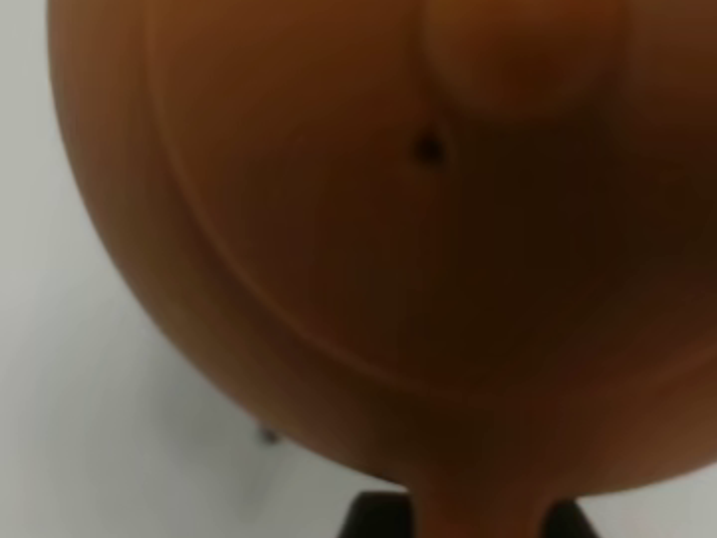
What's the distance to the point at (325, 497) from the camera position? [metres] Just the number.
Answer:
0.30
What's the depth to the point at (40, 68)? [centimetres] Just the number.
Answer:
36
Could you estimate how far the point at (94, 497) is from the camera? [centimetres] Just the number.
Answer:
34
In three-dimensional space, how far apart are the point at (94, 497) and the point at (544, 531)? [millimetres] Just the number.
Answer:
248
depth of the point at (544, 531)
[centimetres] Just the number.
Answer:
11
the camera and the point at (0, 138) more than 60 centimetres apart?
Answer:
No
